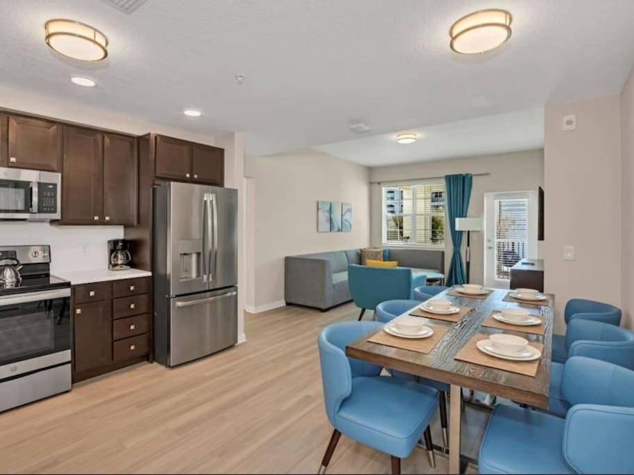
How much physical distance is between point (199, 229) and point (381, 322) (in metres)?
2.02

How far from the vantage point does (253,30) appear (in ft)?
6.38

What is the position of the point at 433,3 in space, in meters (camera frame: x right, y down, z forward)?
(0.57, -1.14, 1.74)

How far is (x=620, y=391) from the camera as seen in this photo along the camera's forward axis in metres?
1.45

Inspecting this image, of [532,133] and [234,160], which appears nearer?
[234,160]

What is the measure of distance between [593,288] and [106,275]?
425cm

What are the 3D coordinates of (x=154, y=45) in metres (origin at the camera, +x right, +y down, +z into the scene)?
(-0.98, -1.15, 2.08)

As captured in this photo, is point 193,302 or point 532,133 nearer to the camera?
point 193,302

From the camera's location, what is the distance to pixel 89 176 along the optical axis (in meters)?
3.13

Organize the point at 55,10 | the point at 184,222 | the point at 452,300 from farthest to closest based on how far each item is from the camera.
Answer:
the point at 184,222
the point at 452,300
the point at 55,10

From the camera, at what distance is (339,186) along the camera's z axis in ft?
23.4

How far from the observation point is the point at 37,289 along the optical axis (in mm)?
2538

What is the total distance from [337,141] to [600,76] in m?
2.66

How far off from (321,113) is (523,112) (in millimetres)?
2531

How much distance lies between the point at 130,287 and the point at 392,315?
2.37m

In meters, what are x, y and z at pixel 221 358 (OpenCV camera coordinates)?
(-0.97, 1.23, 3.54)

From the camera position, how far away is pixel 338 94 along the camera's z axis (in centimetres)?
291

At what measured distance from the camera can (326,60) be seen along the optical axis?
2302 mm

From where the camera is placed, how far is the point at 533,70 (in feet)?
8.22

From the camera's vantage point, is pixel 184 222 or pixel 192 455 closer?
pixel 192 455

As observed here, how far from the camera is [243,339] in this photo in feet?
13.3

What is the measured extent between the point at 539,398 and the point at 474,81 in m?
2.27

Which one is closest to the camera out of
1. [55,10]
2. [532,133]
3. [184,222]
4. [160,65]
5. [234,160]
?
[55,10]
